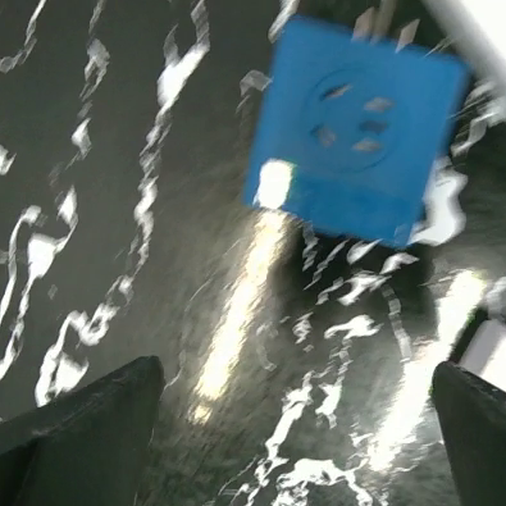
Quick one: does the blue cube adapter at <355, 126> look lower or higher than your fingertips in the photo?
higher
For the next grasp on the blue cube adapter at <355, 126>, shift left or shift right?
right
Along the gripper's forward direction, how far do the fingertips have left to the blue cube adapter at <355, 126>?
63 mm
